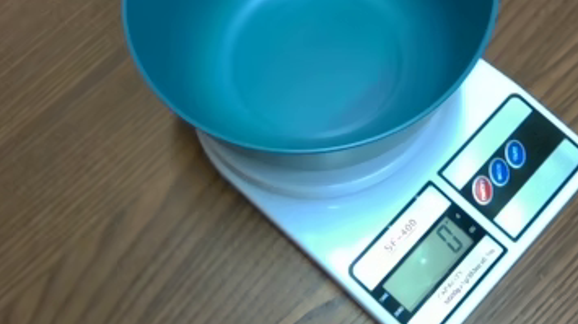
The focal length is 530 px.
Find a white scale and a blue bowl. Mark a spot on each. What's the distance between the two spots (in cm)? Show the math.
White scale: pixel (417, 220), depth ≈ 28.1 cm
Blue bowl: pixel (310, 28), depth ≈ 29.8 cm
Offset across the image ≈ 12.3 cm
Depth offset = 29.8 − 28.1 = 1.7 cm
Straight-line distance = √(offset across the image² + depth offset²) = √(12.3² + 1.7²) = 12.4 cm
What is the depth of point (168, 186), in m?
0.319
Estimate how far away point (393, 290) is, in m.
0.273
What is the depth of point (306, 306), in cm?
29.2
